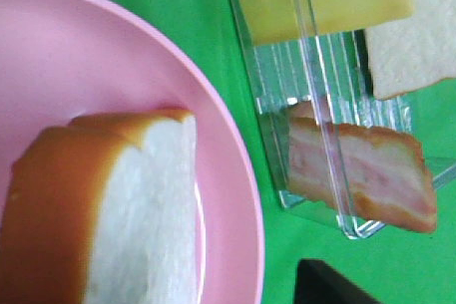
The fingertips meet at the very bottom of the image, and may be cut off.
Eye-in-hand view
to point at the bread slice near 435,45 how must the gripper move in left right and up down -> Slide 0.150 metres to the right and 0.039 metres up.
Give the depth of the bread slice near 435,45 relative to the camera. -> Looks like 0.271 metres.
